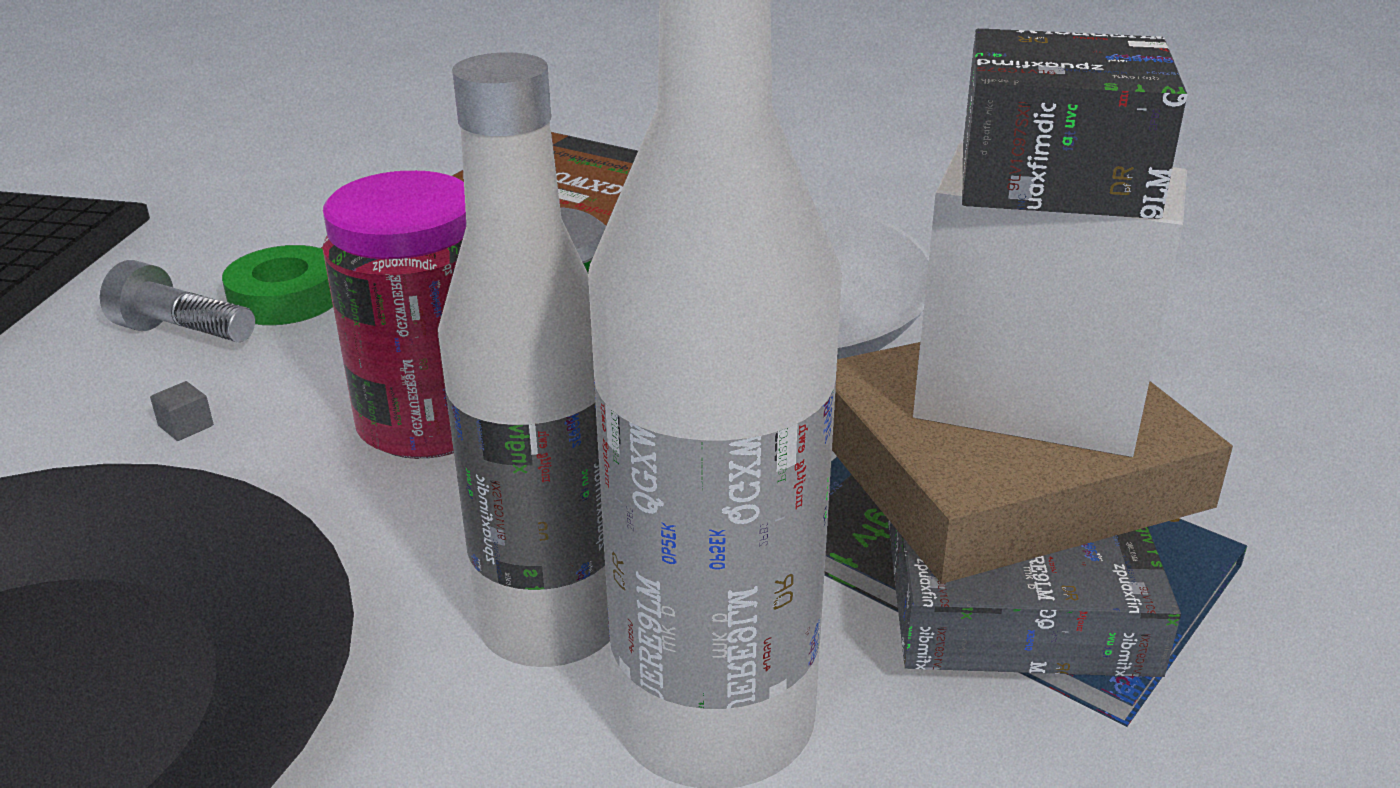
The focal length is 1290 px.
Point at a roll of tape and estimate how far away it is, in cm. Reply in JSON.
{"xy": [280, 284], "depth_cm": 73.9}
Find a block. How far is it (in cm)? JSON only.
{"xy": [182, 410], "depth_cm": 63.3}
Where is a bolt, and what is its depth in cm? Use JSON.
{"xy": [157, 302], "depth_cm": 71.0}
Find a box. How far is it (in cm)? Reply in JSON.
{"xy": [1044, 318], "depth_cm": 47.3}
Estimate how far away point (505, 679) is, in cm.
50.1
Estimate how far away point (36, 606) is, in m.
0.532
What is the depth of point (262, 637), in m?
0.508
